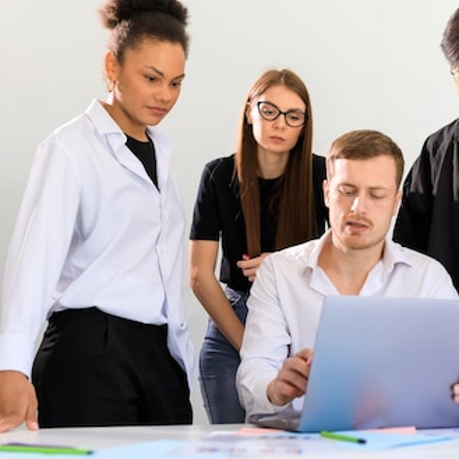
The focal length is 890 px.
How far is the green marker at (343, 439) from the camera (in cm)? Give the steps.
Opposite edges: (320, 433), (367, 441)
Physical span parallel to the image plane ≈ 6.4 cm
Span in the image = √((367 − 320)² + (441 − 433)²) = 48 px
Depth = focal length × physical span / span in the image = 890 × 6.4 / 48 = 118.7 cm
